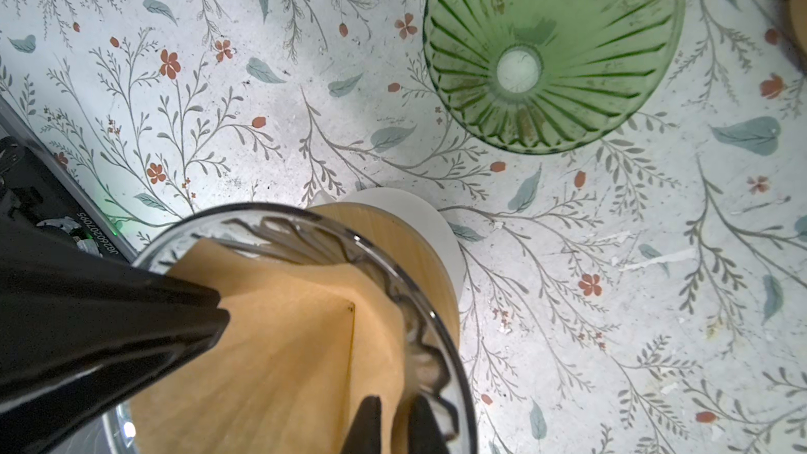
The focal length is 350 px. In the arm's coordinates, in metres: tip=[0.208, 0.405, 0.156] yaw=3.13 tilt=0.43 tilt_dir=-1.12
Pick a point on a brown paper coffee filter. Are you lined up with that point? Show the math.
Brown paper coffee filter: at (243, 423)
Going straight down, the gripper lands at: (392, 416)
Offset right in the image ≈ -0.055 m
Offset up in the image ≈ -0.018 m
Image right, in the arm's axes = (cos(yaw), sin(yaw)) = (cos(3.13), sin(3.13)) = (-1.000, 0.012)
Image up, in the arm's axes = (-sin(yaw), cos(yaw)) = (-0.012, -1.000)
Move = offset right * image right + offset up * image up = -0.055 * (-1.000, 0.012) + (-0.018) * (-0.012, -1.000) = (0.055, 0.017) m
Goal = tip + move = (0.208, 0.405) + (0.055, 0.017) = (0.263, 0.422) m
Length of the move = sqrt(0.055^2 + 0.017^2) = 0.058 m
Lined up (within 0.02 m)? 0.058 >= 0.02, so no
